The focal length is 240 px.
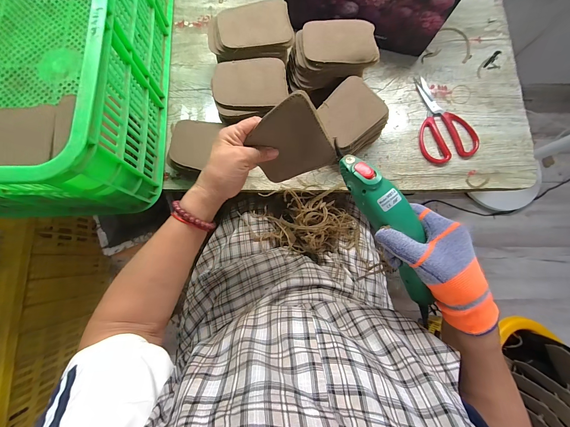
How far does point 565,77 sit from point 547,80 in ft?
0.208

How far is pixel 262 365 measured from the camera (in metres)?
0.207

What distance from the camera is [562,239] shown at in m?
1.063

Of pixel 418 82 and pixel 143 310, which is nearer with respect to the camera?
pixel 143 310

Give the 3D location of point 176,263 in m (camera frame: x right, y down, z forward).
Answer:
(-0.134, 0.062, 0.296)

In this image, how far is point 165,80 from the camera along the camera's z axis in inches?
19.04

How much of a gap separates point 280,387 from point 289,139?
25.4 cm

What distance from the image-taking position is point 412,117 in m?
0.490

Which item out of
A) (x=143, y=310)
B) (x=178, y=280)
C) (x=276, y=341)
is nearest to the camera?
(x=276, y=341)

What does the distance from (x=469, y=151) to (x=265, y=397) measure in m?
0.550

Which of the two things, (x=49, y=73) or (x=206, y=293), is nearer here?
(x=206, y=293)

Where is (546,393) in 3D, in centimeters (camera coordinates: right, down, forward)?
(49.6, 34.2, 45.4)

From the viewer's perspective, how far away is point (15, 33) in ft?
1.635

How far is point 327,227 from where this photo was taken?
47.3 centimetres

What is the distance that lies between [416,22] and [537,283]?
1.147m

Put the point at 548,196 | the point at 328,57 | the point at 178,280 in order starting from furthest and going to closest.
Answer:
the point at 548,196
the point at 328,57
the point at 178,280

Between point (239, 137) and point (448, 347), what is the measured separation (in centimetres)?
34.1

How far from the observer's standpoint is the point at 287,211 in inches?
19.31

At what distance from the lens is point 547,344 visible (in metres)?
0.530

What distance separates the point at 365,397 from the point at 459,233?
0.178m

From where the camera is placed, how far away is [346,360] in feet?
0.719

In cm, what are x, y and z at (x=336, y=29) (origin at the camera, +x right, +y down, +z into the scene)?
(8.9, -31.6, 41.1)

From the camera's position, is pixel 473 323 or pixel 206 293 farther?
pixel 206 293
